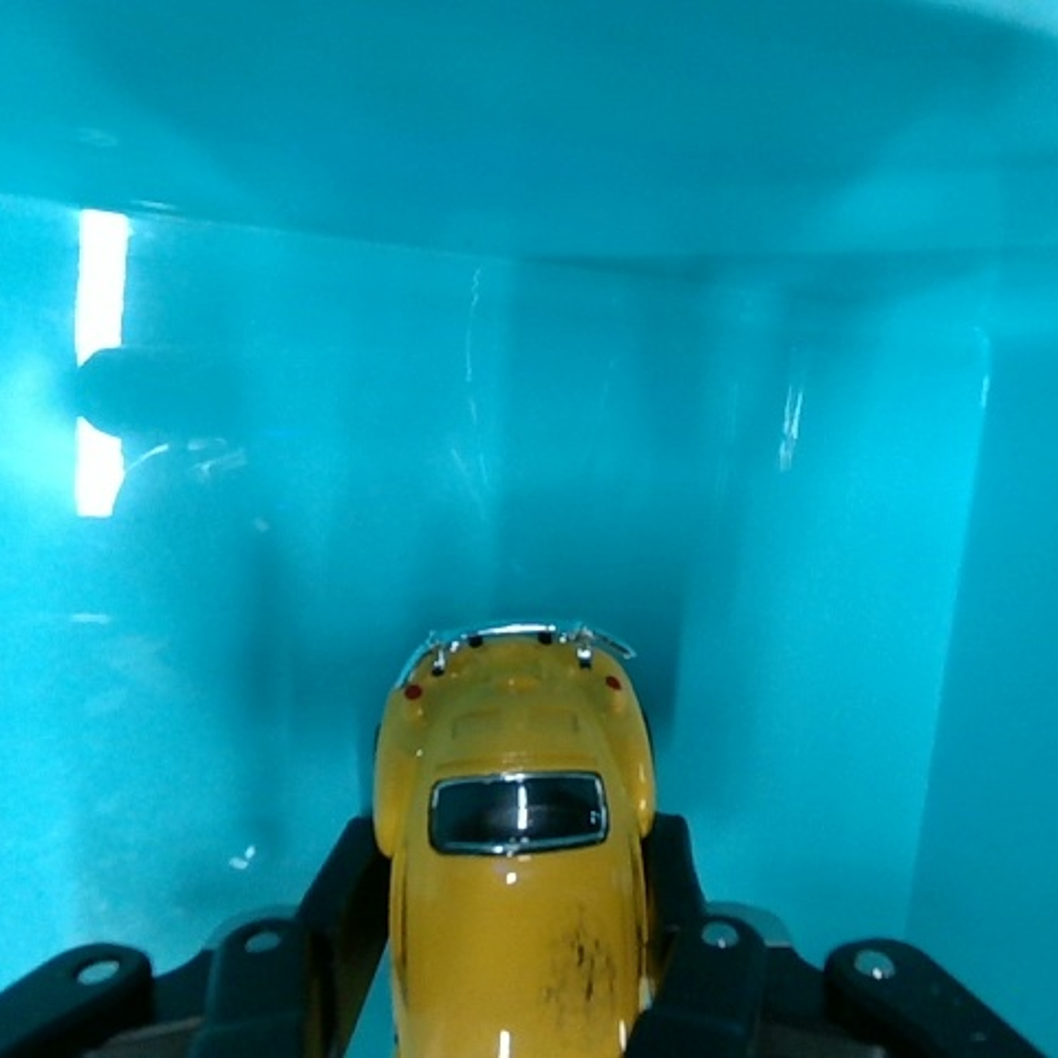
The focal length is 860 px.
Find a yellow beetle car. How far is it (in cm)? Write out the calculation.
Location: (512, 770)
Endpoints: (378, 840), (640, 840)
Size in the image = 640 - 378 = 262 px
Real size: about 4.1 cm
Distance from the camera = focal length * real size / size in the image = 860 * 4.1 / 262 = 13.5 cm
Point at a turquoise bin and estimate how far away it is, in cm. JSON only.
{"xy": [807, 347], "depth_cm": 16.7}
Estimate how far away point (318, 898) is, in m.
0.130
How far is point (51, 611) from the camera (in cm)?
14.0
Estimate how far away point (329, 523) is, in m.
0.150
